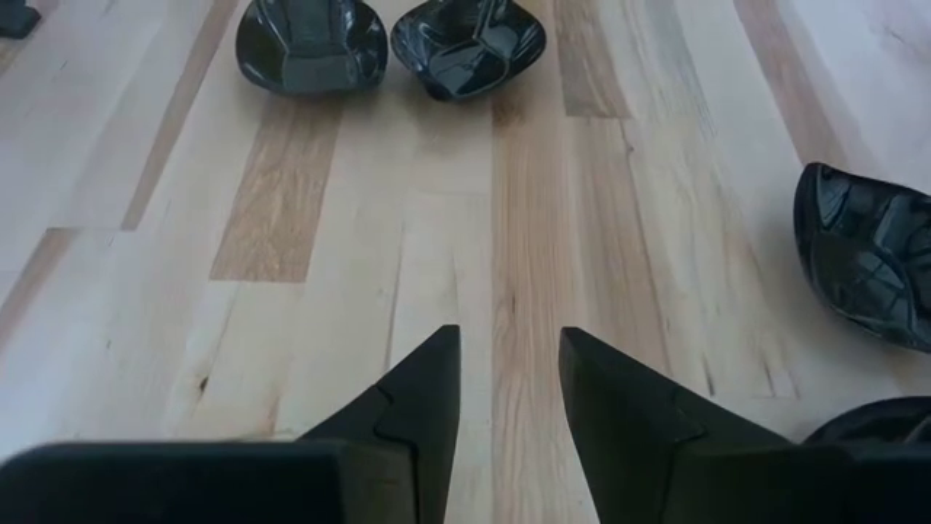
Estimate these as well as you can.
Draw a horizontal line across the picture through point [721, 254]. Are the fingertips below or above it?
below
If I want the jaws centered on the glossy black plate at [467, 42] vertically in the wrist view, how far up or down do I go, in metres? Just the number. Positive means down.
-0.080
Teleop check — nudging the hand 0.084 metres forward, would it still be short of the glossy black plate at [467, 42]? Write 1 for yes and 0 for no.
1
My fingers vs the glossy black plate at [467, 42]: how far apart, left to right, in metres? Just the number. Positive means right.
-0.010
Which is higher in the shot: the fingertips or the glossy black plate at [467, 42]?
the glossy black plate at [467, 42]
